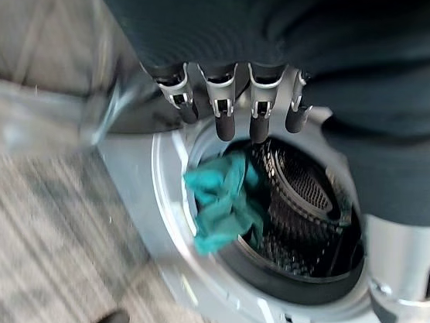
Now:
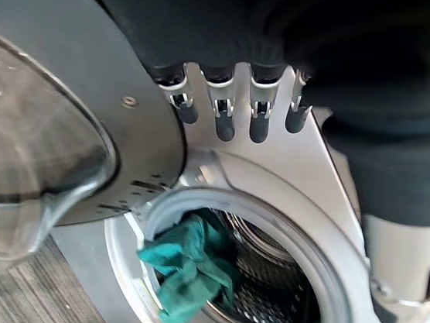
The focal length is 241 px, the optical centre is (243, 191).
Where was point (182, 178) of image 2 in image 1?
[239, 99]
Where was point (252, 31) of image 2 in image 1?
on the gripper
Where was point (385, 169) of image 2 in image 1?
on the gripper
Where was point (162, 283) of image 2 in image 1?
[199, 210]
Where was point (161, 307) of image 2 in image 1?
[195, 232]
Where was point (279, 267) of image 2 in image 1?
[308, 222]
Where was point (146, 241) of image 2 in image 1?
[190, 166]
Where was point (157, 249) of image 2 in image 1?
[201, 174]
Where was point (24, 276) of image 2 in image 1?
[73, 185]
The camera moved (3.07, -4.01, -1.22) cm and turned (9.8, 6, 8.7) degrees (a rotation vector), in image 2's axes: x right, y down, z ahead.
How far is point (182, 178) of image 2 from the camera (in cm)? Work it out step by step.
Match in image 1: (239, 99)
Lens distortion: small
With the camera's turn undone = (239, 99) rotated by (-9.8, -6, -8.7) degrees = (204, 146)
Parallax in y = 146 - 178 = -32 px
Pixels from centre = 146 - 191 = -45 px
Depth = (focal length · move down - pixels from centre · move ahead) / parallax = (241 · (-4.01) - (-45) · (-1.22)) / (-32) = (-966.41 - 54.9) / (-32) = -1021.31 / (-32) = 31.9 cm
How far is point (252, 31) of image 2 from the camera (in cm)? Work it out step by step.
Match in image 1: it moves with the camera, so can't triangulate
Depth by eye ≈ 6.3 cm
